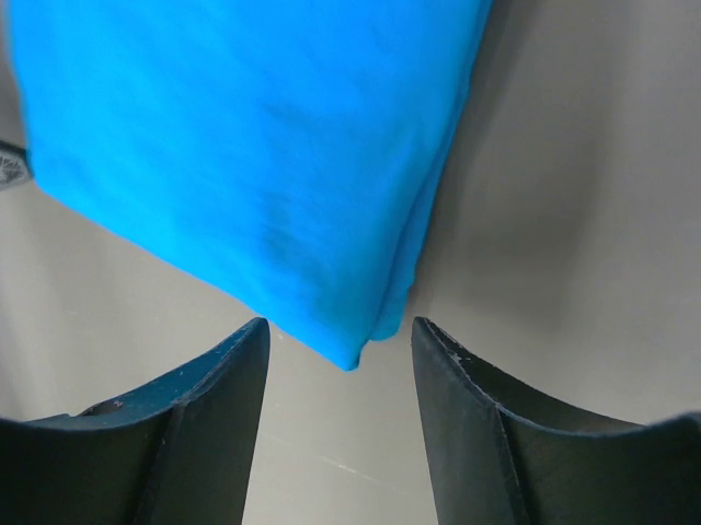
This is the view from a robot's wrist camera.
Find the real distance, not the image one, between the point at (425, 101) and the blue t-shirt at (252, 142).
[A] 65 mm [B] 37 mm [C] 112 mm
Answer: A
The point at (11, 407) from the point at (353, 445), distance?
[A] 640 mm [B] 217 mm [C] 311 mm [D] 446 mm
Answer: D
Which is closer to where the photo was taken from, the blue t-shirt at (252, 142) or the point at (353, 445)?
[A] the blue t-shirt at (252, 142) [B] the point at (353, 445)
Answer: A
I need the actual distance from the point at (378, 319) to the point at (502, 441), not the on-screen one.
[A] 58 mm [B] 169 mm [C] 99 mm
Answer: C
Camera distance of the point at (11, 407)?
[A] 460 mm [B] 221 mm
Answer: A
